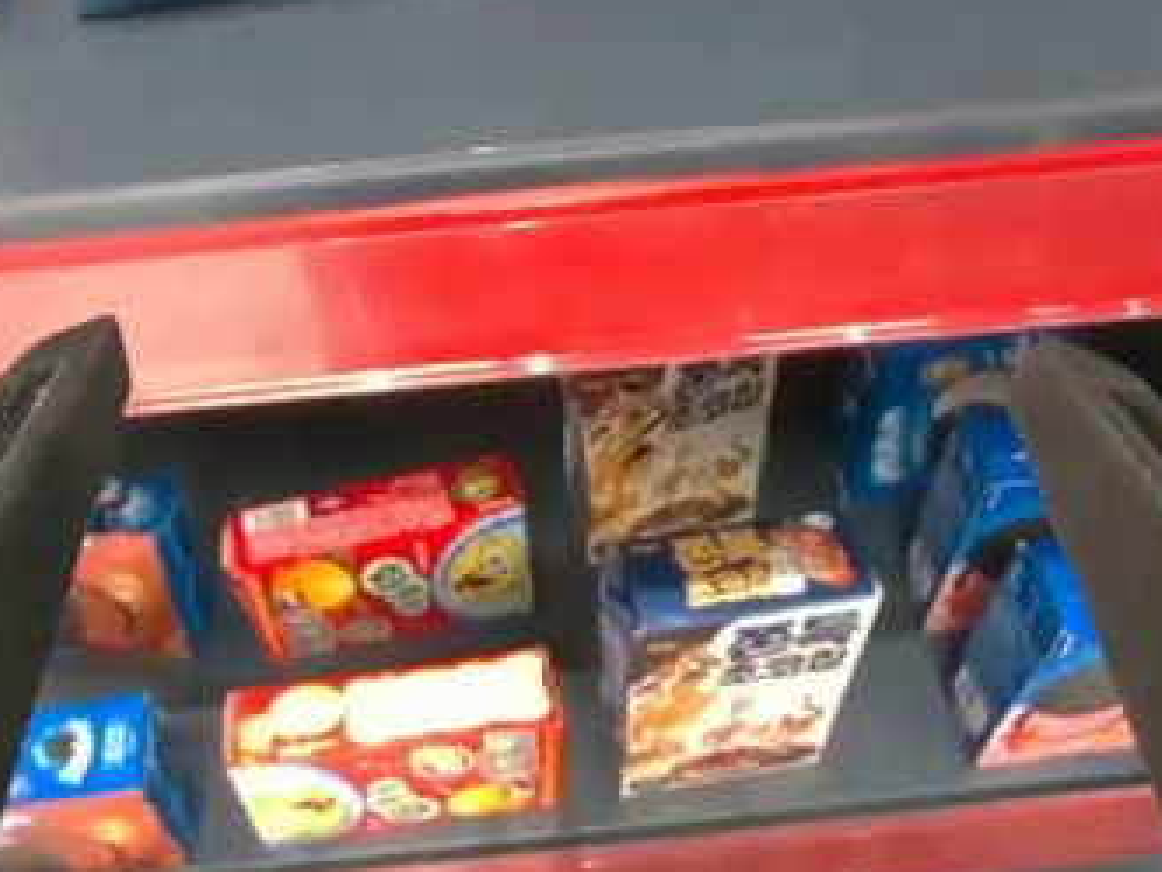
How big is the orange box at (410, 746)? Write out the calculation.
True size ≈ 15.4 cm
Edge pixels: (230, 772), (560, 725)
Apparent size = √((560 - 230)² + (772 - 725)²) = 333 px
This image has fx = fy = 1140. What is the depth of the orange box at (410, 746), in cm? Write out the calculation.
Depth = focal length × true size / apparent size = 1140 × 15.4 / 333 = 52.7 cm
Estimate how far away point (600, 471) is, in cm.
61.9
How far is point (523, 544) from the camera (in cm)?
62.1
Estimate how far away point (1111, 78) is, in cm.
26.2
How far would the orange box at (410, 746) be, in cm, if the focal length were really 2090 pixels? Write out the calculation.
Depth = focal length × true size / apparent size = 2090 × 15.4 / 333 = 96.7 cm
